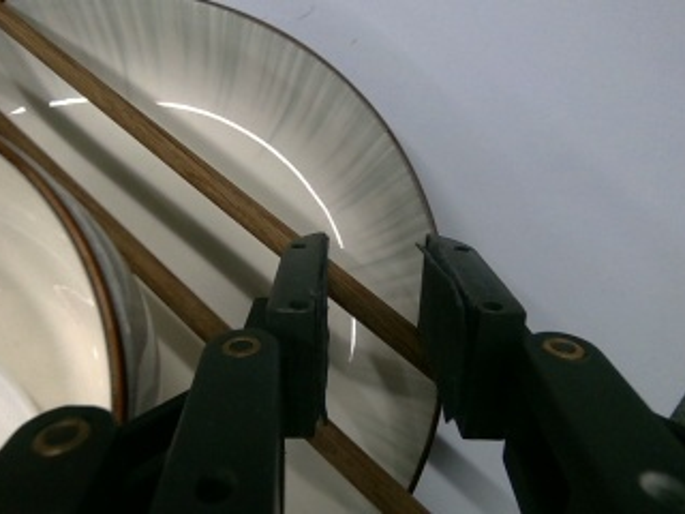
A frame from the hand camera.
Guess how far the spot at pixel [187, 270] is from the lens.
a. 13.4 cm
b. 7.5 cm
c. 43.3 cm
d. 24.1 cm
a.
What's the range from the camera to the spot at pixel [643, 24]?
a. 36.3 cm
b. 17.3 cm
b.
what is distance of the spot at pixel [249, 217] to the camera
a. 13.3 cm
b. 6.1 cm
a.
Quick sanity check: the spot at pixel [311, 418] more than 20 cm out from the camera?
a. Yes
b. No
b.
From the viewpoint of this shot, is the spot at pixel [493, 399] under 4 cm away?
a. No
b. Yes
a.
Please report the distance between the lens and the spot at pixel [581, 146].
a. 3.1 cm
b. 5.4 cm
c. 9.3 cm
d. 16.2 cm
d.
